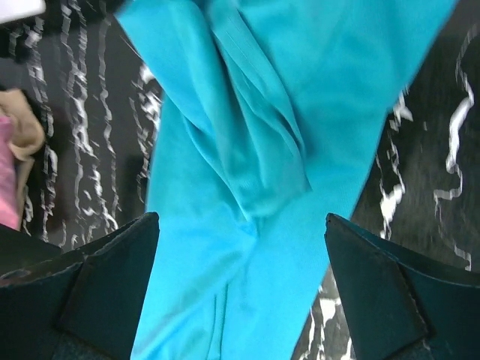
### How far left/right must the TCP travel to sit in line with the cloth near 282,88 in mm? Leave out the unit. Positive means right.
31

### Are my fingertips within 100 millimeters of the white tag?
No

### Would the cloth near 282,88 remain out ahead of the end effector after it moves 80 millimeters forward?
Yes

